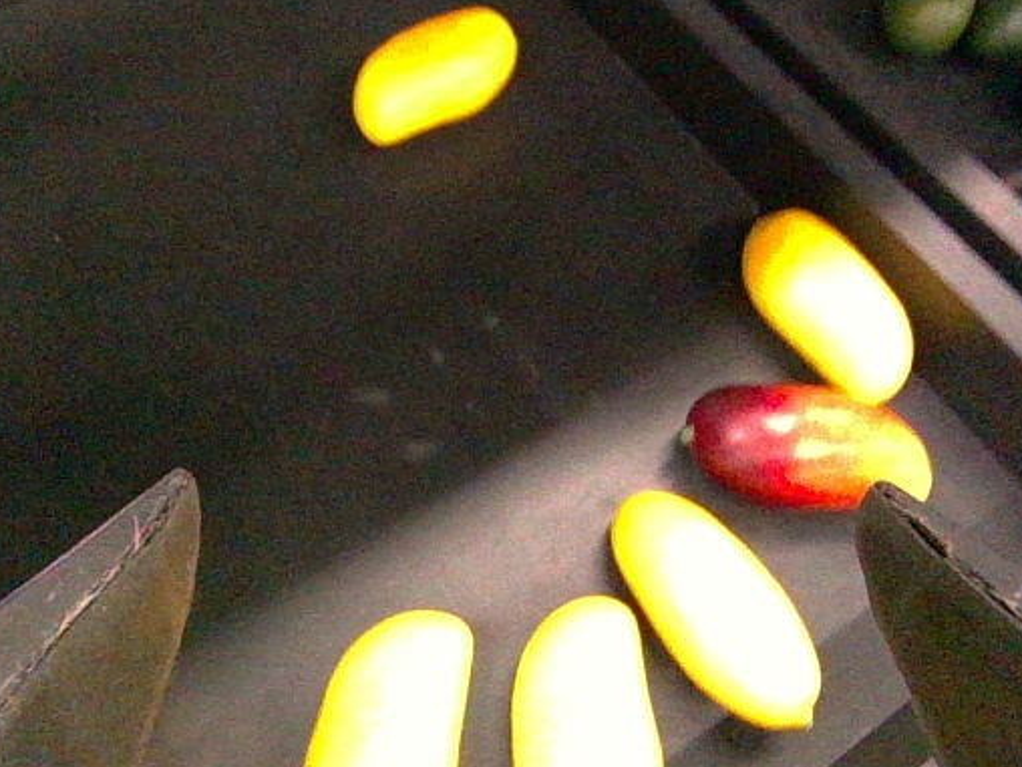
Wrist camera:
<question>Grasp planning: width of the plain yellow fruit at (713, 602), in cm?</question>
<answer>5.7</answer>
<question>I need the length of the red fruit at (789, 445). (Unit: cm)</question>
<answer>11.9</answer>
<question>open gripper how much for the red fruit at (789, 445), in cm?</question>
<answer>6.3</answer>
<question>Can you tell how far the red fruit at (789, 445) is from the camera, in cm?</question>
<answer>39.8</answer>
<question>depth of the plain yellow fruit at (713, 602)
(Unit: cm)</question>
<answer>35.5</answer>
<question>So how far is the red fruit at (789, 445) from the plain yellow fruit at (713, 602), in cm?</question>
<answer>9.2</answer>
